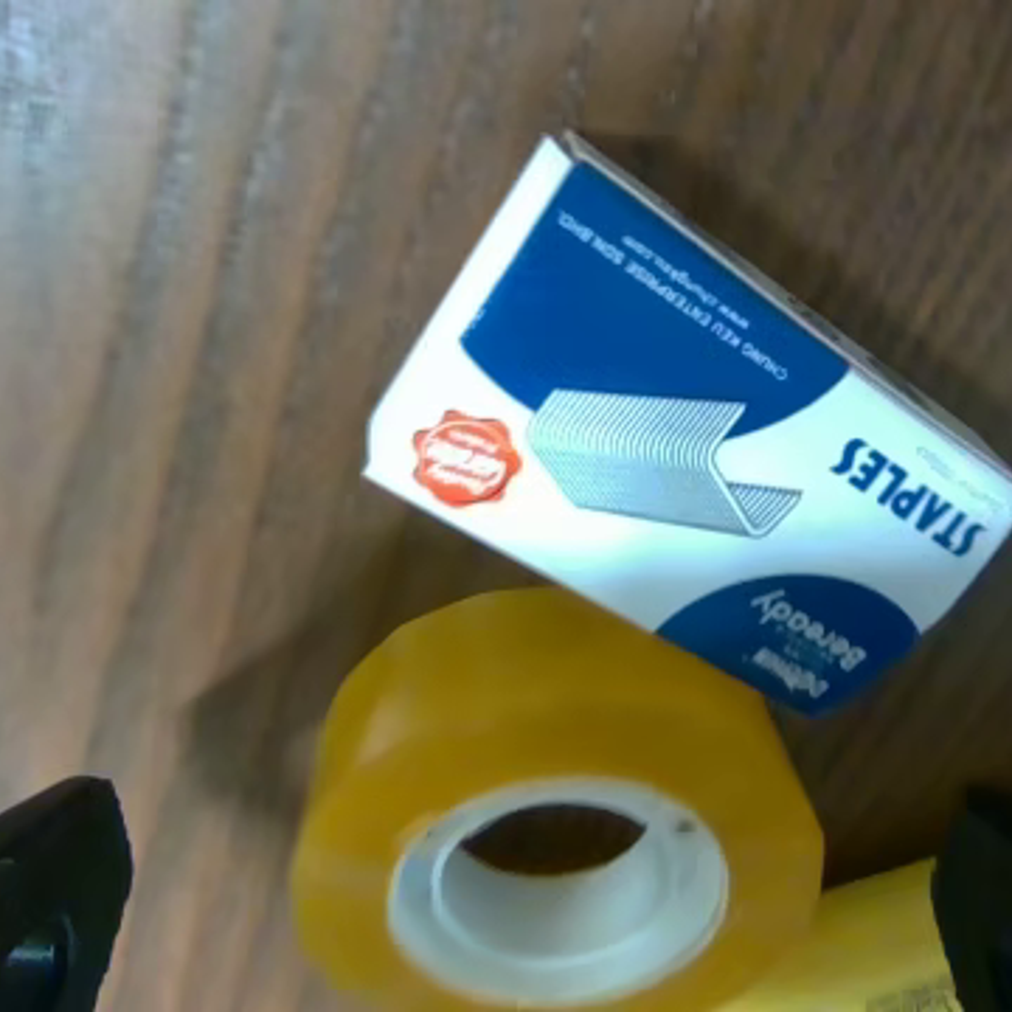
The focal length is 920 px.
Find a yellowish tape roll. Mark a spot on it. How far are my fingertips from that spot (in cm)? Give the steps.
Where the fingertips would meet: pixel (515, 829), depth ~ 9.5 cm
Yellowish tape roll: pixel (521, 706), depth ~ 8.5 cm
Forward = object depth - fingertip depth = 8.5 - 9.5 = -1.0 cm
Right of the fingertips ~ 0.1 cm
Down from the fingertips ~ -1.5 cm
Total distance = sqrt(forward**2 + right**2 + down**2) = sqrt((-1.0)**2 + 0.1**2 + (-1.5)**2) = 1.8 cm
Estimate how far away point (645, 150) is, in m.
0.08
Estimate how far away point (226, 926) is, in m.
0.12
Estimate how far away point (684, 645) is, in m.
0.09
